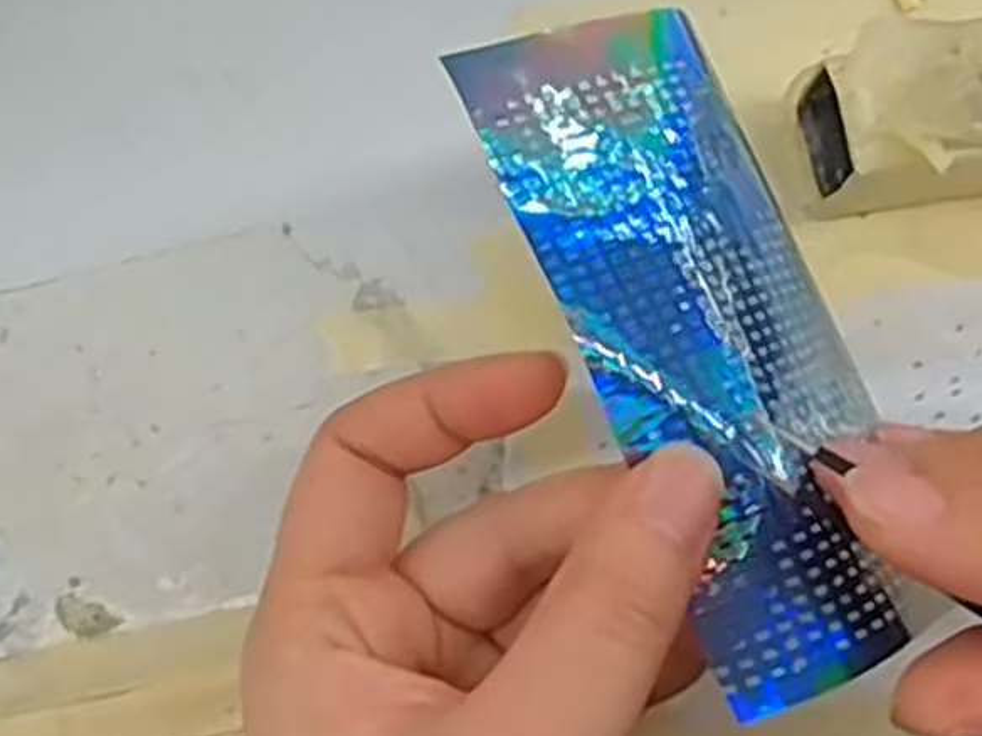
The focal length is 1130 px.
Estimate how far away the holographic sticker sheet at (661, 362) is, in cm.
19.6
